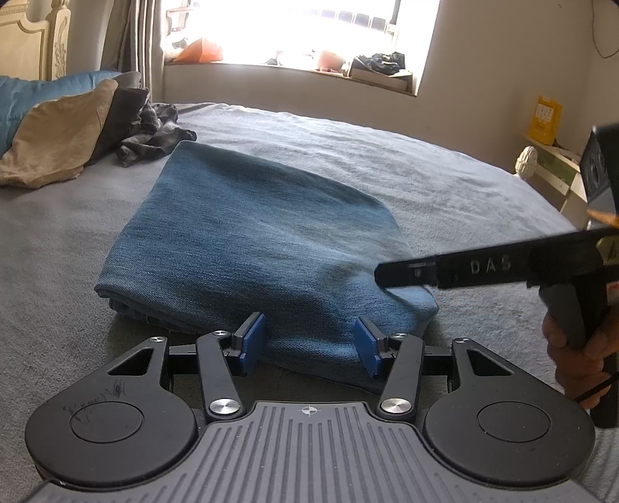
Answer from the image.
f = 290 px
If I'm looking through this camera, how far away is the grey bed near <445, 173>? 56.2 cm
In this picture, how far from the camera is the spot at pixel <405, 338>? 10.1 cm
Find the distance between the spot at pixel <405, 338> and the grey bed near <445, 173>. 56.6 cm
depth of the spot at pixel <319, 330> 16.2 cm
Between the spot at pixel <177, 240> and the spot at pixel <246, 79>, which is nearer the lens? the spot at pixel <177, 240>
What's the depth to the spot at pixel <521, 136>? 130.5 cm
